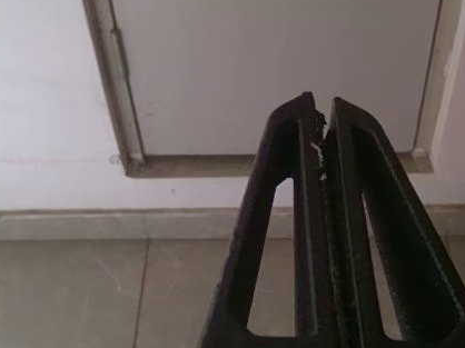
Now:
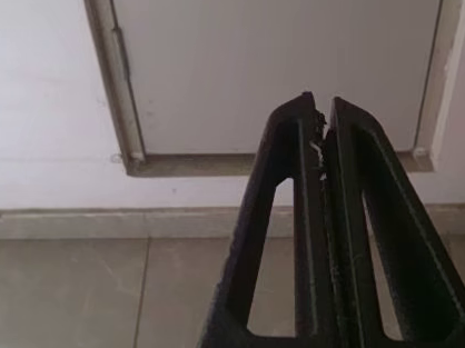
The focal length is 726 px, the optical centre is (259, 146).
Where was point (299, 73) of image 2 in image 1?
[298, 75]
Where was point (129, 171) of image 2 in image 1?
[128, 172]
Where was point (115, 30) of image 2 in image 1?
[114, 31]
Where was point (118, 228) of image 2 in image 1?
[117, 229]
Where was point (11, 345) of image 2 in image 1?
[10, 346]
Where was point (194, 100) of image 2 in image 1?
[193, 101]
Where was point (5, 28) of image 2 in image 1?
[3, 29]
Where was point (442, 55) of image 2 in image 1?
[441, 55]
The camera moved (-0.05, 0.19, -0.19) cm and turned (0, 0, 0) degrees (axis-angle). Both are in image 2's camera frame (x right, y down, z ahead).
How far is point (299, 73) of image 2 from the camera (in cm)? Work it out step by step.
In image 1: (298, 75)
Lens distortion: small
With the camera's turn undone = (298, 75) rotated by (0, 0, 0) degrees = (298, 75)
Disparity in y = 75 - 73 = 2 px, too small to triangulate
Depth by eye ~ 118.7 cm
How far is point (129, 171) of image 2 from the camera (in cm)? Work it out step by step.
In image 1: (128, 172)
Lens distortion: small
With the camera's turn undone = (128, 172) rotated by (0, 0, 0) degrees = (128, 172)
Disparity in x = 128 - 129 = -1 px, too small to triangulate
Depth by eye ~ 132.7 cm
